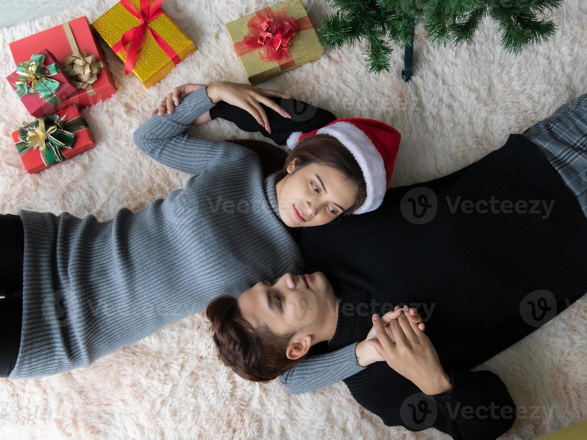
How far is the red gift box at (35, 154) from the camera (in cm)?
131.0
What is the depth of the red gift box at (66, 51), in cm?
131.1
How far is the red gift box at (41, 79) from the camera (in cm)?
128.2
